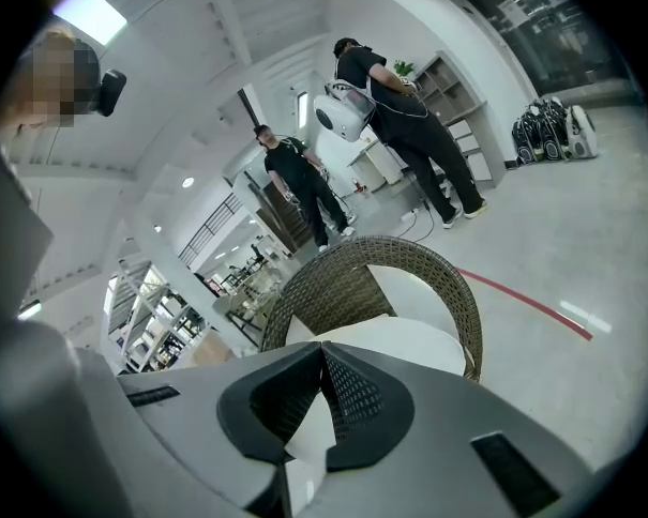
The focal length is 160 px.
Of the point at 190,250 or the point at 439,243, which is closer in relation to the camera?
the point at 439,243

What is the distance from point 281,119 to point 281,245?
2.51 m

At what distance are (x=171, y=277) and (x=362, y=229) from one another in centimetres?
222.5

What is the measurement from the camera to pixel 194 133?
380.9 centimetres

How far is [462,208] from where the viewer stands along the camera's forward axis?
105.0cm

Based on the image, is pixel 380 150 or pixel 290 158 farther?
pixel 380 150

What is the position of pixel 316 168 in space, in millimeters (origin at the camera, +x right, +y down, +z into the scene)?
(-72, -890, 1473)

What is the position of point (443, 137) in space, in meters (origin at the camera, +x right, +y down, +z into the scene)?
(0.698, -0.711, 0.687)

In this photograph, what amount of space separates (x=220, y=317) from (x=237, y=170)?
20.027ft

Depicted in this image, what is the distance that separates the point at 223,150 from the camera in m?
4.71

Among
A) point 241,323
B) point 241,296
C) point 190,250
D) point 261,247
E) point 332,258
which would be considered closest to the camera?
point 332,258

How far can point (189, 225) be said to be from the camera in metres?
5.13

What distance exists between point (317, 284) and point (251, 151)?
715.9cm

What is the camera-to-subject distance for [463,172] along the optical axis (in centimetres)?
75.3

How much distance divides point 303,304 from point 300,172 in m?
1.39

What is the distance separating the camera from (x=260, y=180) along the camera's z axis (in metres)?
5.93

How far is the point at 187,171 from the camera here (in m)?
4.32

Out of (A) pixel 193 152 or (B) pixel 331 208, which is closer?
(B) pixel 331 208

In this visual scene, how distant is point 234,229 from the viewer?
18.769ft

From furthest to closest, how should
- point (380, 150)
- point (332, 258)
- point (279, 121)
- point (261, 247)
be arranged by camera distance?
point (261, 247)
point (279, 121)
point (380, 150)
point (332, 258)

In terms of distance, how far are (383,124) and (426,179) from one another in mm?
461

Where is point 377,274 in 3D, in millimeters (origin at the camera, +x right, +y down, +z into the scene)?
(135, 39, 395)

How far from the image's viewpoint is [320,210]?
1659 mm
